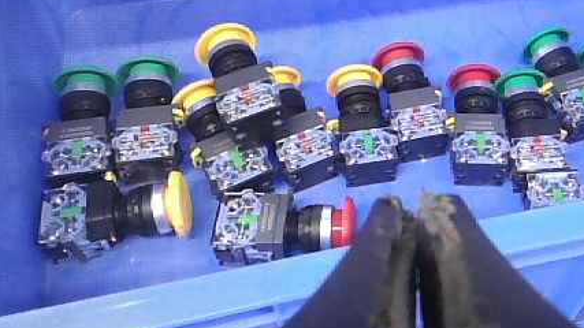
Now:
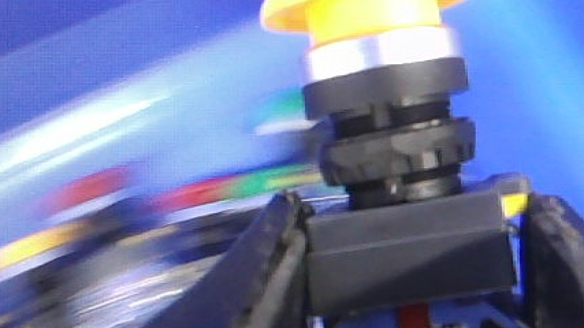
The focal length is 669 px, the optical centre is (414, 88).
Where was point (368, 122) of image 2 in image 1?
moved
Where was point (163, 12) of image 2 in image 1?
out of view
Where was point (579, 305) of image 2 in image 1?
on the gripper
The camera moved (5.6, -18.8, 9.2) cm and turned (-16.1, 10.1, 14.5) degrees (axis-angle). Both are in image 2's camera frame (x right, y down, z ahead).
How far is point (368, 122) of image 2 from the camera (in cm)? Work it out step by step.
In image 1: it moved, so can't triangulate
Depth ≈ 10.7 cm
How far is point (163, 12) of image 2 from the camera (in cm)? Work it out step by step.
In image 1: out of view, so can't triangulate
Depth ≈ 40.7 cm
